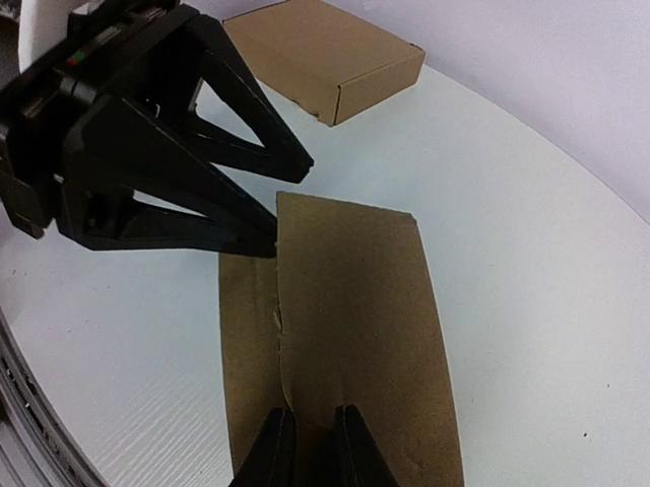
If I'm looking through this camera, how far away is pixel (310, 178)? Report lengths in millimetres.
385 mm.
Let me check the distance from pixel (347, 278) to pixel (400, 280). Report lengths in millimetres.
21 mm.
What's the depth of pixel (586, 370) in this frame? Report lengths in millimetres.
287 mm.
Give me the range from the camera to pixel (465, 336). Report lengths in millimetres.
305 mm.
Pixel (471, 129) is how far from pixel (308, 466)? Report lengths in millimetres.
493 mm.
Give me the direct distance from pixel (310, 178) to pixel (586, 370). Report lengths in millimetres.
383 mm.
